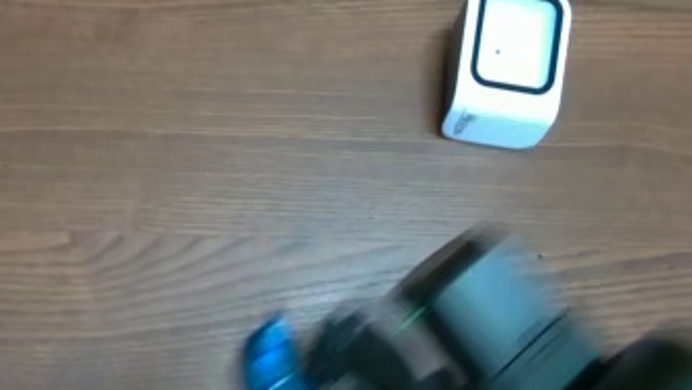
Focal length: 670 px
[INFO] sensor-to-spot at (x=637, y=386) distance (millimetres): 247
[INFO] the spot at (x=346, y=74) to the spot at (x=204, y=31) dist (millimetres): 133
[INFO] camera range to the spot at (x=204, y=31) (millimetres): 598
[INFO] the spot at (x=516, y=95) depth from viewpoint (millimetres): 549
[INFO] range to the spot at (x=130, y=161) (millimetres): 550
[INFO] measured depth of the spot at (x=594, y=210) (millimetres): 597
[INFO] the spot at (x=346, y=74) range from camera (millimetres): 604
